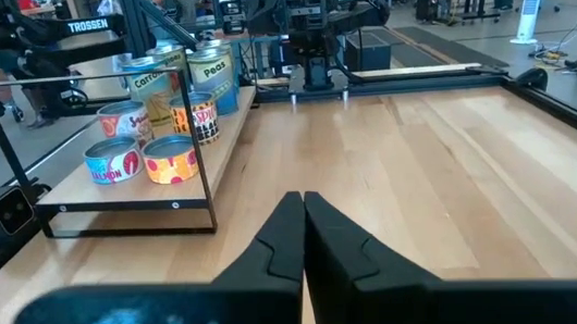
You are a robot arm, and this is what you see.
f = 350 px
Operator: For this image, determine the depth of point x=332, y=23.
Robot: Somewhere near 28.0 in.
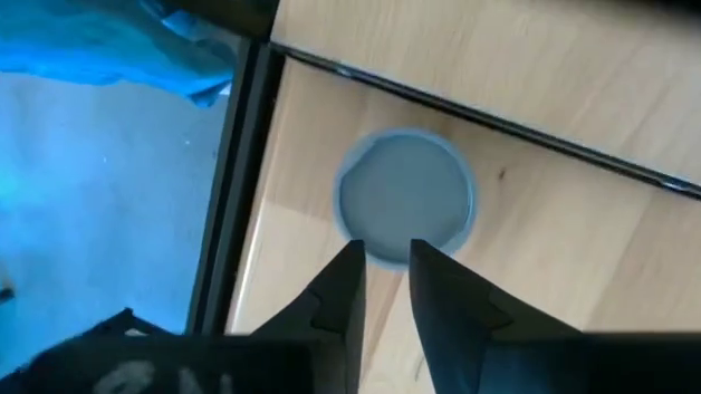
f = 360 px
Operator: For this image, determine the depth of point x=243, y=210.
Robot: Somewhere near 8.7 in.
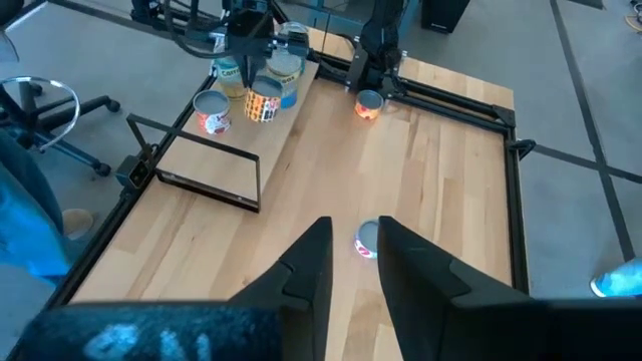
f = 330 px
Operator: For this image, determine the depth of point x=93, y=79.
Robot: Somewhere near 69.8 in.
